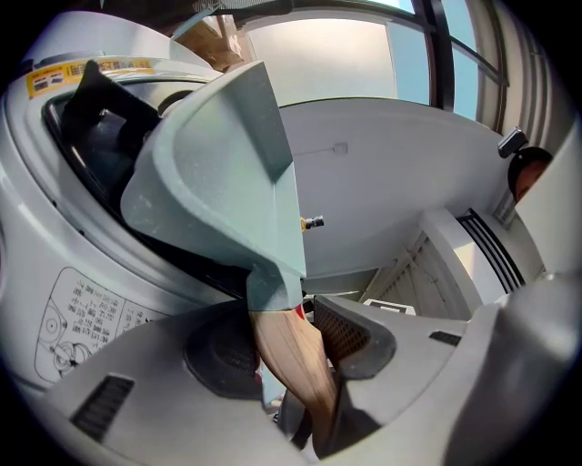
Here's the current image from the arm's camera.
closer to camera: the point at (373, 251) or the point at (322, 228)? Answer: point at (322, 228)
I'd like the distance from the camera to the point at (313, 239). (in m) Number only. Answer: 1.64
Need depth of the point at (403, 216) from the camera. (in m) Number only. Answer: 1.39
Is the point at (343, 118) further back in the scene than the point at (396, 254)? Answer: no
